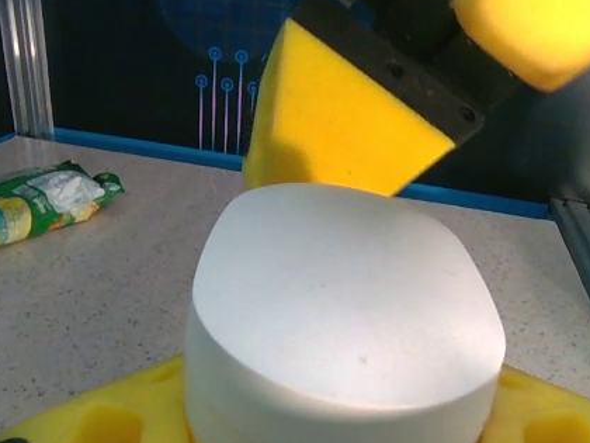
- Please estimate how far the white case seen at (344, 343) lies from the surface at (474, 359). [inches] Format: JSON
- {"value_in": 0.6}
- Need depth of the white case seen at (344, 343) from the camera. [inches] Format: JSON
- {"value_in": 2.3}
- does the camera sit more than 18 inches from the surface at (202, 134)
Format: JSON
- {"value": true}
- Which one is closer to the lens, the surface at (162, 104) or the surface at (65, 260), in this image? Format: JSON
- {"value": "surface at (65, 260)"}
- which of the surface at (56, 42) and the surface at (474, 359) does the camera see from farther away
Format: JSON
- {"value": "surface at (56, 42)"}
- Looking at this photo, is the surface at (278, 175) or the surface at (358, 227) farther from where the picture was taken? Format: JSON
- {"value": "surface at (278, 175)"}
